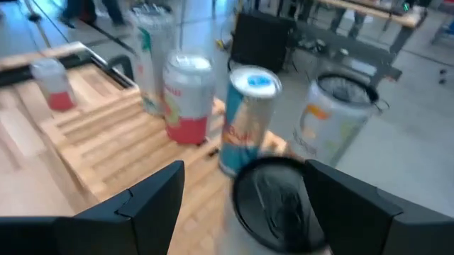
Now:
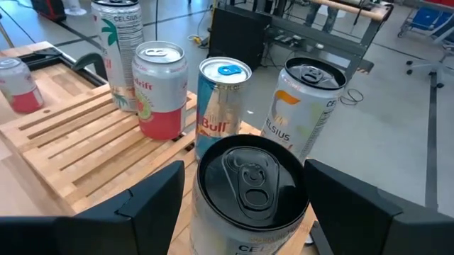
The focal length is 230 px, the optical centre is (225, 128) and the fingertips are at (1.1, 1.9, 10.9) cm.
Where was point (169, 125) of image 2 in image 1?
[195, 131]
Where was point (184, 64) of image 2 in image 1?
[213, 72]
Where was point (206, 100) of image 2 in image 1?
[234, 110]
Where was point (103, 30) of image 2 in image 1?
[137, 37]
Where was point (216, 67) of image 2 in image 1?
[246, 79]
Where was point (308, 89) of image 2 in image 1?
[339, 105]
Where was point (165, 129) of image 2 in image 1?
[191, 134]
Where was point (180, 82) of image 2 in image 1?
[208, 90]
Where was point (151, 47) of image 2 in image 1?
[182, 54]
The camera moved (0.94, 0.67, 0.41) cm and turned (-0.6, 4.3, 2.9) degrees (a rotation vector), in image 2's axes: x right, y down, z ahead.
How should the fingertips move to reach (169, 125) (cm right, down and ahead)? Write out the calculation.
Match in image 1: (195, 131)
Lens distortion: small
Corrected for the turn = (195, 131) rotated by (0.6, -4.3, -2.9) degrees = (177, 131)
Shift in x = 177 - 169 = 8 px, too small to triangulate
Estimated depth: about 30.7 cm
Right of the camera = (x - centre x) * depth / focal length = (169 - 225) * 30.7 / 230 = -7.5 cm
Down from the camera = (y - centre y) * depth / focal length = (125 - 128) * 30.7 / 230 = -0.4 cm
From the fingertips = (right, down, depth) - fingertips = (-7.5, -0.4, 30.7) - (1.1, 1.9, 10.9) = (-8.6, -2.3, 19.8) cm
Would the fingertips close on that exact spot? no
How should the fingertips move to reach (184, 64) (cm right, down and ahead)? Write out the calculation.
Match in image 1: (213, 72)
Lens distortion: small
Corrected for the turn = (213, 72) rotated by (0.6, -4.3, -2.9) degrees = (193, 70)
Shift in x = 193 - 184 = 9 px, too small to triangulate
Estimated depth: about 26.9 cm
Right of the camera = (x - centre x) * depth / focal length = (184 - 225) * 26.9 / 230 = -4.8 cm
Down from the camera = (y - centre y) * depth / focal length = (64 - 128) * 26.9 / 230 = -7.5 cm
From the fingertips = (right, down, depth) - fingertips = (-4.8, -7.5, 26.9) - (1.1, 1.9, 10.9) = (-5.9, -9.4, 16.0) cm
Would the fingertips close on that exact spot? no
